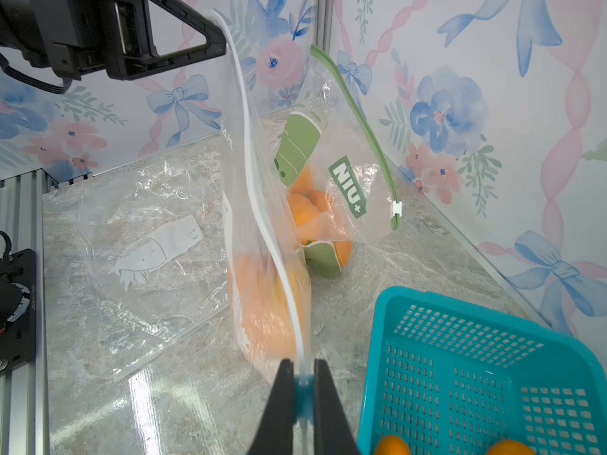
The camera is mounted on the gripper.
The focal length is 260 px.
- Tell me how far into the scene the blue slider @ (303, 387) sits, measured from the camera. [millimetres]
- 83 mm
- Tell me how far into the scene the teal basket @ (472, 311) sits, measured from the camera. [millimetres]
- 335 mm
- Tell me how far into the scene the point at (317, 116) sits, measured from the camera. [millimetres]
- 328 mm
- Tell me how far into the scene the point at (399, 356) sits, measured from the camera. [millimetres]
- 397 mm
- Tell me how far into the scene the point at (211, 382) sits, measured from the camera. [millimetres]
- 375 mm
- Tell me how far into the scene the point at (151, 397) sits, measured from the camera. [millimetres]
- 365 mm
